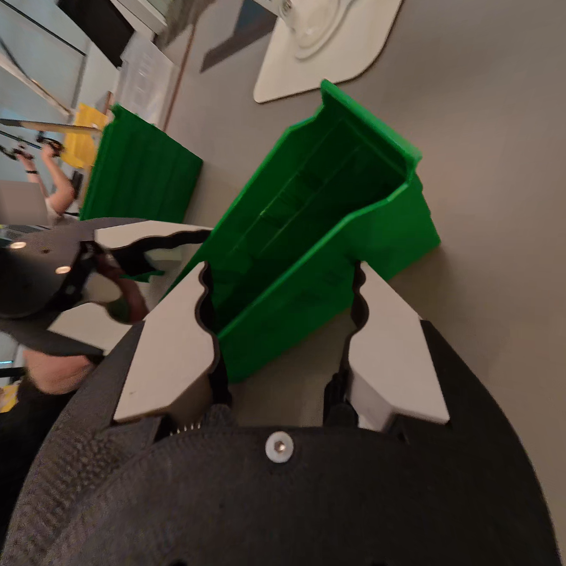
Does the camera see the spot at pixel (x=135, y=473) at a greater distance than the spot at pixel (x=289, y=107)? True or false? false
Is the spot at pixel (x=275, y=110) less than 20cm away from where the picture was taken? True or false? false
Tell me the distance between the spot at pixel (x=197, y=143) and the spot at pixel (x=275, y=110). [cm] 25.7
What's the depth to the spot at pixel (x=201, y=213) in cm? 46.0
